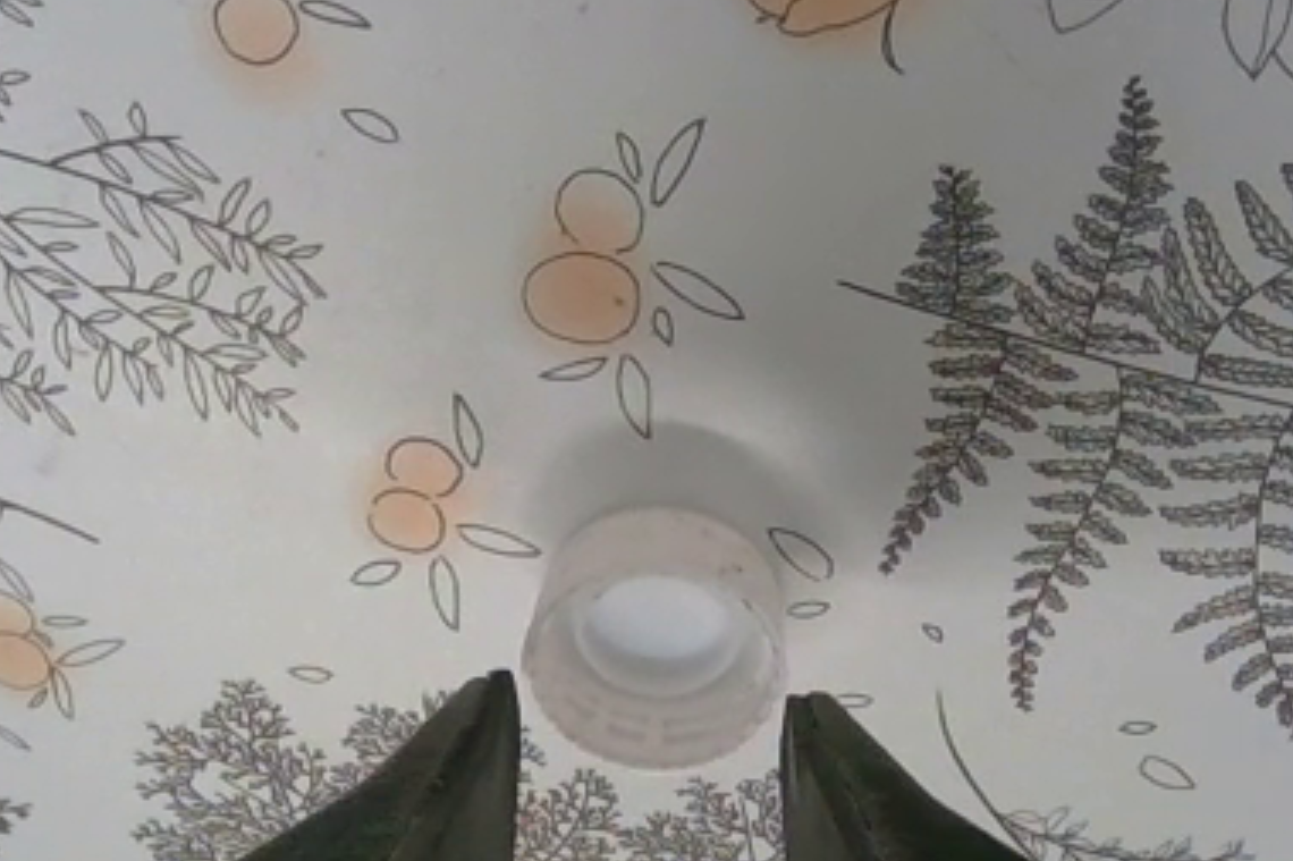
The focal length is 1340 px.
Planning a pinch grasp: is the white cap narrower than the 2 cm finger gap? no
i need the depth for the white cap 16.2 cm
